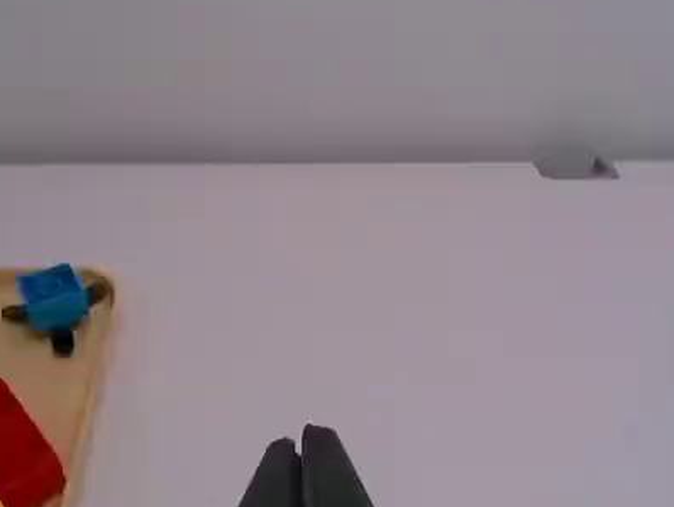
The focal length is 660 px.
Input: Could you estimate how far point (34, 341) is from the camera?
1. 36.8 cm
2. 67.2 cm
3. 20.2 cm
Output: 1
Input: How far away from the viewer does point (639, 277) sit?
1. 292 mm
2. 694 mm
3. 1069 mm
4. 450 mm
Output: 4
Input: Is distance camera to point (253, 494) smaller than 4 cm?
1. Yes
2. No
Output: 2
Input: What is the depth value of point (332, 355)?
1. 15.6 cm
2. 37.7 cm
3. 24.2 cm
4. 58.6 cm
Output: 2
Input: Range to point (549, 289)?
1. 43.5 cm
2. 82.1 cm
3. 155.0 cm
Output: 1
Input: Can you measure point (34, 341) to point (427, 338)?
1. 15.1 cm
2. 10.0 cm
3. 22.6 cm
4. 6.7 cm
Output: 3
